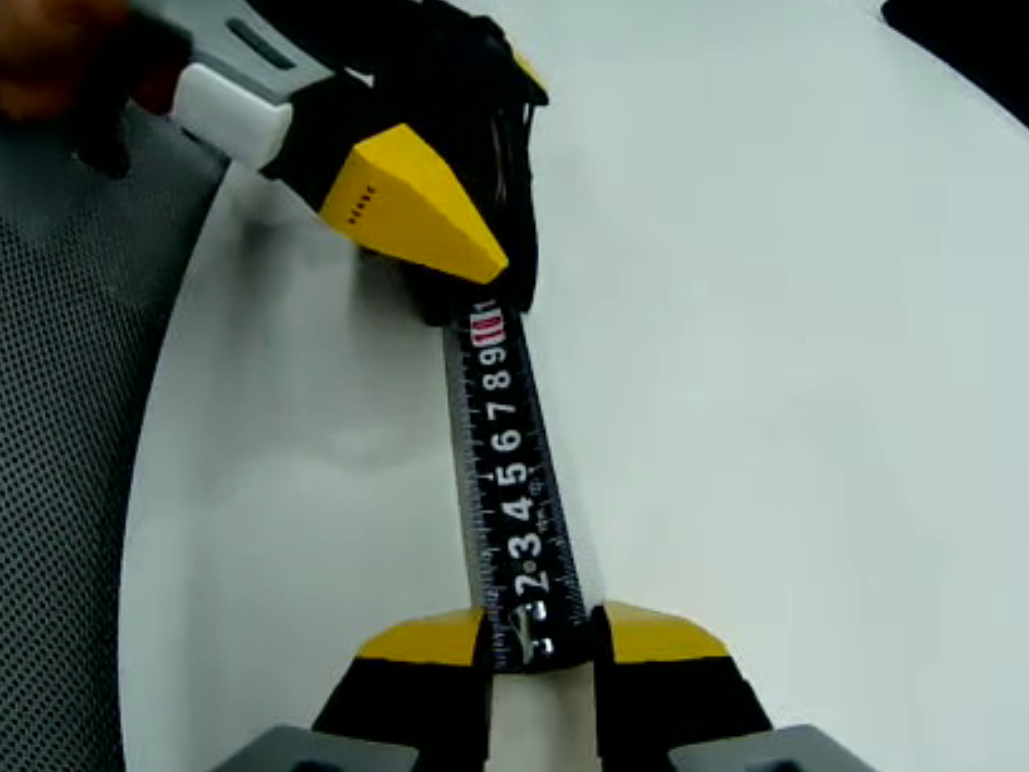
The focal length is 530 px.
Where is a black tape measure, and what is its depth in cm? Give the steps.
Location: (514, 521)
Opposite edges: (462, 498), (555, 477)
Size in pixels = √((555 - 462)² + (498 - 477)²) = 95 px
Real size ≈ 2.4 cm
Distance = focal length · real size / size in pixels = 530 · 2.4 / 95 = 13.4 cm
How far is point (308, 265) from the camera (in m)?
0.206
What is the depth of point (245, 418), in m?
0.166
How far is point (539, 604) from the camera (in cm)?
11.6
